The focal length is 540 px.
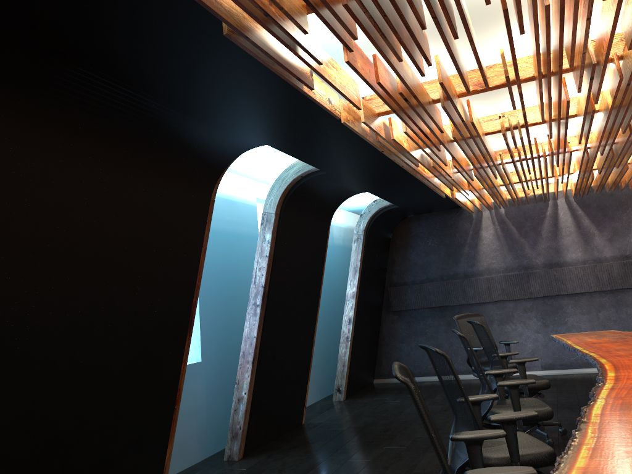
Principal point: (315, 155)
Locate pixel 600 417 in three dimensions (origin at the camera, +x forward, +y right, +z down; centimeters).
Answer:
(291, 153, 141)

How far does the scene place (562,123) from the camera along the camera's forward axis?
17.4ft

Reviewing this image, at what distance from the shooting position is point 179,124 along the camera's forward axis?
4228mm

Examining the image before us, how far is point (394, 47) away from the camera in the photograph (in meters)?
3.11

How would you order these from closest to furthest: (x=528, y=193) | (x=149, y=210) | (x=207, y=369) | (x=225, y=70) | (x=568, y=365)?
(x=225, y=70)
(x=149, y=210)
(x=207, y=369)
(x=568, y=365)
(x=528, y=193)

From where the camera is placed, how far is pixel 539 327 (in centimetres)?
946

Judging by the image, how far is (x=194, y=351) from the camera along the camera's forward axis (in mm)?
6537

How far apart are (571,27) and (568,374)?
7.93 meters

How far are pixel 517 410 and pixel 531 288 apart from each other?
5.83 metres

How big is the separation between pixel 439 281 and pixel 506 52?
21.0 feet

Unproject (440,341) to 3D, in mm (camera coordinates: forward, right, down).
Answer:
(10064, 2324, 3455)

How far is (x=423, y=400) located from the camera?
9.41 feet

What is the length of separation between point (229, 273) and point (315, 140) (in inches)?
124

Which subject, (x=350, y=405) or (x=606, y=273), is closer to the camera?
(x=350, y=405)

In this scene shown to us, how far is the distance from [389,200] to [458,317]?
80.3 inches

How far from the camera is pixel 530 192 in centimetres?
998

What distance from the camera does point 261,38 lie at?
116 inches

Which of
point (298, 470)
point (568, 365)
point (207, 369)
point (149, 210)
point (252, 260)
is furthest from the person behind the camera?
point (568, 365)

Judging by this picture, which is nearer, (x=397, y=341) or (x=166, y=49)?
(x=166, y=49)

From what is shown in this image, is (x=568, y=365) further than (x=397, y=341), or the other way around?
(x=397, y=341)

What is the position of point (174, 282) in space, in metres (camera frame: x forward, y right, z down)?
(4.75, -1.24, 1.12)

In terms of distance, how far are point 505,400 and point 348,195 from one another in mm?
3553

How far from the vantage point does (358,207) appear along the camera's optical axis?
12.1m
